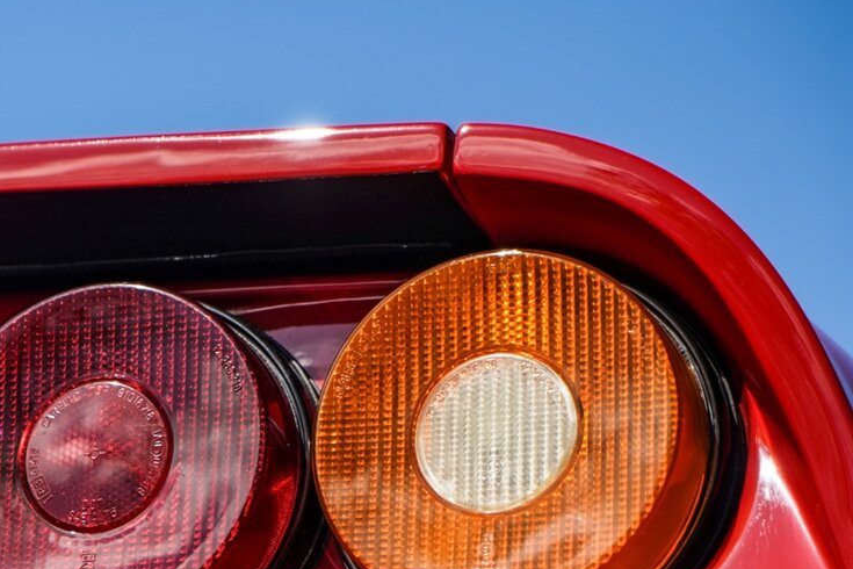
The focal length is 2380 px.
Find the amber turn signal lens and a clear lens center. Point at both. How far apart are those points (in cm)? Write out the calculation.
Amber turn signal lens: pixel (512, 448), depth ≈ 79.3 cm
Clear lens center: pixel (496, 433), depth ≈ 79.6 cm
Difference across the image ≈ 0.7 cm
Depth difference = 79.6 − 79.3 = 0.3 cm
Total distance = √(difference across the image² + depth difference²) = √(0.7² + 0.3²) = 0.8 cm
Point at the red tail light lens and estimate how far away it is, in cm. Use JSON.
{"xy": [122, 476], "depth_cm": 82.8}
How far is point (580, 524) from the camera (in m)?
0.787
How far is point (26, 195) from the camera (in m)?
0.861
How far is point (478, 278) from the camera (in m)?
0.813
